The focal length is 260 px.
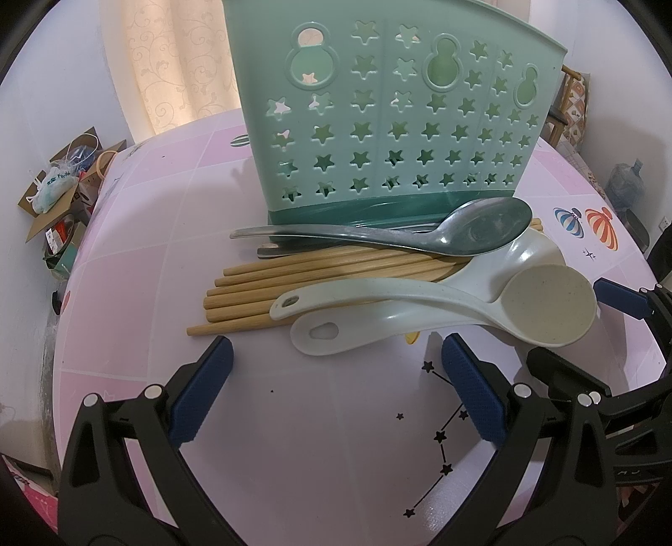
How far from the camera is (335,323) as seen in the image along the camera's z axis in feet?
0.347

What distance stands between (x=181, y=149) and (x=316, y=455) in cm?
28.8

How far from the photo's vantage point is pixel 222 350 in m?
0.092

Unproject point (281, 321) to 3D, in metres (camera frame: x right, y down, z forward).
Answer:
(-0.024, 0.023, 0.108)

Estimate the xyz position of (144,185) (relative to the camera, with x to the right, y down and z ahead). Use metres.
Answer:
(-0.180, -0.077, 0.181)

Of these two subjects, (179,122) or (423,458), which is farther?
(179,122)

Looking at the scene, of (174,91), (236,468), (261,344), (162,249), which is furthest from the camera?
(174,91)

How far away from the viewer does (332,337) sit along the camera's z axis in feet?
0.340

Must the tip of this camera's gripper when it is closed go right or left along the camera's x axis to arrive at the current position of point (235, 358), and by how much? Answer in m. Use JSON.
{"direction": "left", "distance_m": 0.044}

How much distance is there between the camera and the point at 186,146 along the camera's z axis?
21.7cm

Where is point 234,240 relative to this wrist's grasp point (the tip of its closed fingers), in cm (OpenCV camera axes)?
(-5.8, -5.0, 0.7)

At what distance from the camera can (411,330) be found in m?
0.104

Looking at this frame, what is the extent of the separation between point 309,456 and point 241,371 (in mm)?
45

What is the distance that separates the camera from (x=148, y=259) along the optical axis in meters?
0.130

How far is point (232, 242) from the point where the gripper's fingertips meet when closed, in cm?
7.7

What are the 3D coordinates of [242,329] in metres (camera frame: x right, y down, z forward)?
(-0.042, 0.027, 0.107)

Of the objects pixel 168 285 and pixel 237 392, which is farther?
pixel 168 285

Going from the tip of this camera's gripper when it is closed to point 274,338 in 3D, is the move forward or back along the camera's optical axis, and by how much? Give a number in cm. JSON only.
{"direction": "back", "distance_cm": 2.5}

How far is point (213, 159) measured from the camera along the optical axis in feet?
0.630

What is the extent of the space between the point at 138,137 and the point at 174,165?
3.724 feet

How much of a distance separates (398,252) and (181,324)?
11.5cm

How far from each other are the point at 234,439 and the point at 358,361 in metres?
0.061

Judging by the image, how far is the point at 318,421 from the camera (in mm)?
85

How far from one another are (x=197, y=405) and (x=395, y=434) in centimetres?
7.2

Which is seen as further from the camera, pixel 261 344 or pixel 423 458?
pixel 261 344

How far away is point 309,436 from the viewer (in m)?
0.082

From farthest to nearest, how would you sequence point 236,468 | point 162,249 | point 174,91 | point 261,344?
point 174,91
point 162,249
point 261,344
point 236,468
